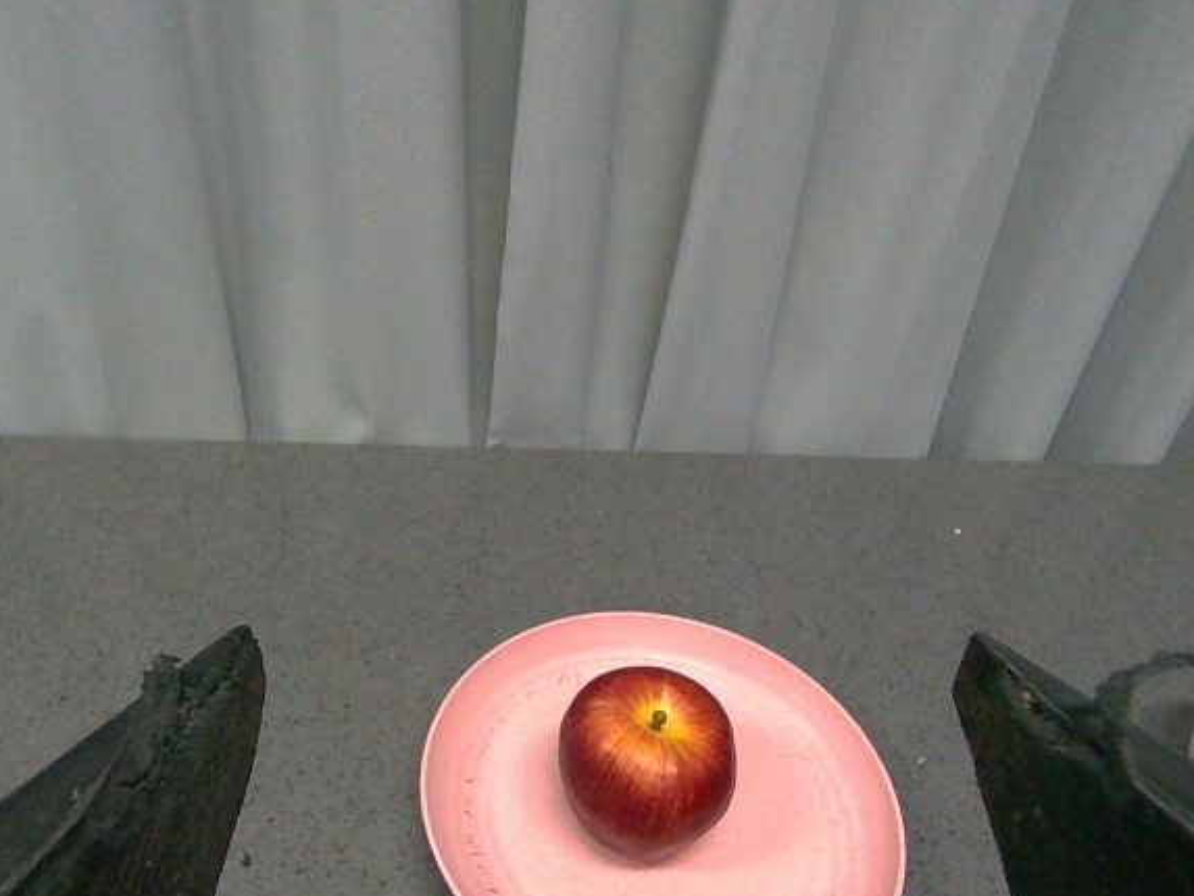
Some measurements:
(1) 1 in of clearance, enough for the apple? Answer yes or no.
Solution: No
